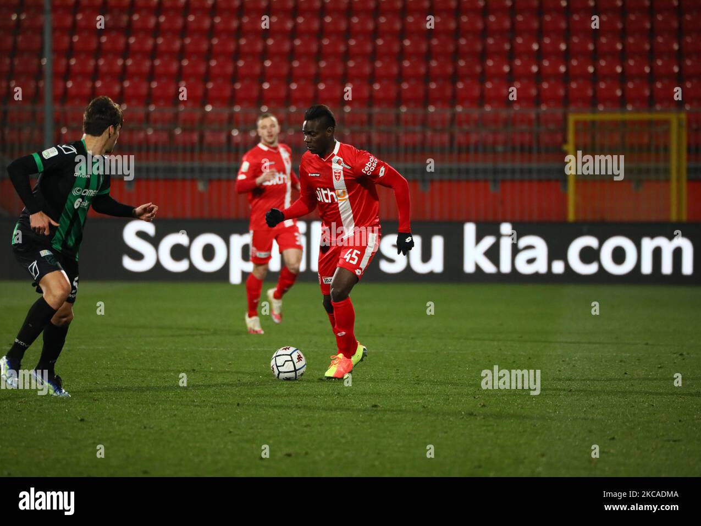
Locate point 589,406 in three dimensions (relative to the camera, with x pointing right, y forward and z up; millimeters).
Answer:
(1357, 5444, -816)

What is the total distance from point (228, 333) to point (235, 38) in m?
11.5

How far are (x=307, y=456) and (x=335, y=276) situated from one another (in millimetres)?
2298

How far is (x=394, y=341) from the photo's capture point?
27.5 feet

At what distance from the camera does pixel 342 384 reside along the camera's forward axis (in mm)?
6047

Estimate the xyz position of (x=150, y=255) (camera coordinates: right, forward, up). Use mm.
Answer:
(-2925, 14010, 117)

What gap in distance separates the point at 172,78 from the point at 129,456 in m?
15.0

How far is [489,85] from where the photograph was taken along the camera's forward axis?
17.7m

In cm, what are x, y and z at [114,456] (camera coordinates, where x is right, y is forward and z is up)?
(-103, 418, -84)

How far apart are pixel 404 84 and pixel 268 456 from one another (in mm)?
14476

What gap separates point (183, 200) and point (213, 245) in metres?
1.44

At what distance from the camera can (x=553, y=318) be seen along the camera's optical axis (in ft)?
33.6

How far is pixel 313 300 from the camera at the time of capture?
1211 cm

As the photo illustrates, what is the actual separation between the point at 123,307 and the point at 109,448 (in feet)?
22.5

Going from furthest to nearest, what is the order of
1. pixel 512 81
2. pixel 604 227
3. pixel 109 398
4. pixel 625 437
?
1. pixel 512 81
2. pixel 604 227
3. pixel 109 398
4. pixel 625 437

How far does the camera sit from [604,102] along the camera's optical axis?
1743cm

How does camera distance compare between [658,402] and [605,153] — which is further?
[605,153]

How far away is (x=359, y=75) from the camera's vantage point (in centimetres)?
1819

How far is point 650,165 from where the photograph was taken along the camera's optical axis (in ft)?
48.9

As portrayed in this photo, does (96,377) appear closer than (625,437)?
No
